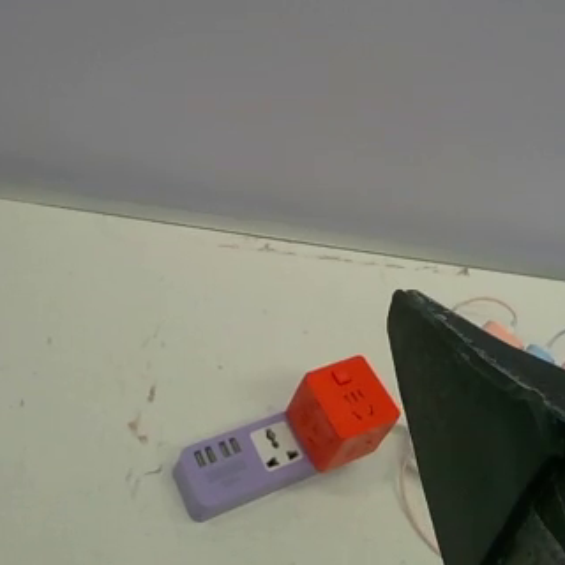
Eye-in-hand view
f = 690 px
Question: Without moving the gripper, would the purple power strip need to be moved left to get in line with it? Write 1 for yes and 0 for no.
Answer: 1

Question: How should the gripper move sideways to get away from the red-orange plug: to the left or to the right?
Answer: Left.

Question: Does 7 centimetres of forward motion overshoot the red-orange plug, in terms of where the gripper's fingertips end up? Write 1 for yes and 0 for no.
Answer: 0

